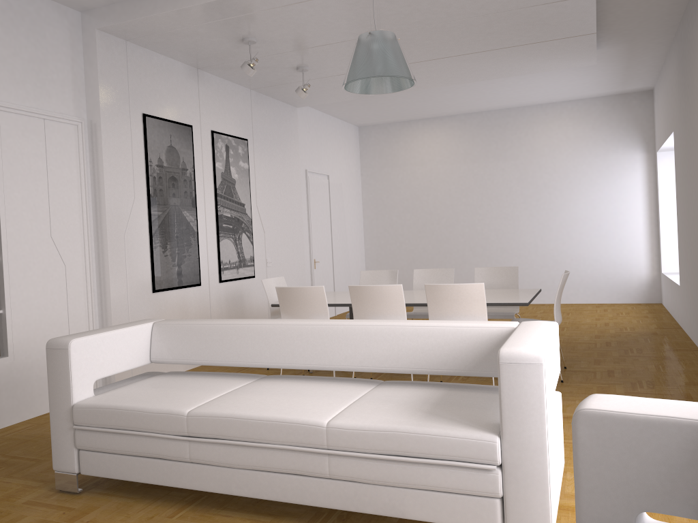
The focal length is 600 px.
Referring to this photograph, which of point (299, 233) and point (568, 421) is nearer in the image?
point (568, 421)

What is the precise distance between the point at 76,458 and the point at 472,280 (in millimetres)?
8718

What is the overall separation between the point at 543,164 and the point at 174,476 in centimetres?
908

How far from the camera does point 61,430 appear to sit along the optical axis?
3273 millimetres

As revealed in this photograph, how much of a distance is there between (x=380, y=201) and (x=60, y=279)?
7.35m

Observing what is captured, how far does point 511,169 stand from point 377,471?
8976 mm

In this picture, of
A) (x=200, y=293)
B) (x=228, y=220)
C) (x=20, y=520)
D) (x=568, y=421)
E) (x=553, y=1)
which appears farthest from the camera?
(x=228, y=220)

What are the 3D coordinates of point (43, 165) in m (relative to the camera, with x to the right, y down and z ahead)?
(-2.56, -0.70, 5.07)

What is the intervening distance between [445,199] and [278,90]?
440 centimetres

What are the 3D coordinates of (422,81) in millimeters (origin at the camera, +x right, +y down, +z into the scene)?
(965, -2188, 7887)

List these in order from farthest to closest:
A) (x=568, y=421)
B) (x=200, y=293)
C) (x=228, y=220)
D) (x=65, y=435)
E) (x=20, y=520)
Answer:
(x=228, y=220) > (x=200, y=293) > (x=568, y=421) > (x=65, y=435) > (x=20, y=520)

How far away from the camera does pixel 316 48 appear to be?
632 cm

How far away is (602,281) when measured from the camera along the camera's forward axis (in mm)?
10269

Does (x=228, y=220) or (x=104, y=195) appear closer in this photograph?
(x=104, y=195)

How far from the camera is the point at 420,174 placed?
1141 centimetres

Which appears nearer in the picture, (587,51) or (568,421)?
(568,421)

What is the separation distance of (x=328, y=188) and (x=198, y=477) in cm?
777

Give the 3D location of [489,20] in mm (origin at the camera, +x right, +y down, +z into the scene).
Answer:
(1332, -2171, 5746)

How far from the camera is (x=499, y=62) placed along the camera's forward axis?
7.18 meters

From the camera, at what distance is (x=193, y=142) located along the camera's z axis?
6686mm

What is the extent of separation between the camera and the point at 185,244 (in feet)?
21.3

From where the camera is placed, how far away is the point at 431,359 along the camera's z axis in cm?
311

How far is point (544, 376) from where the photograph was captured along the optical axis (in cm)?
231
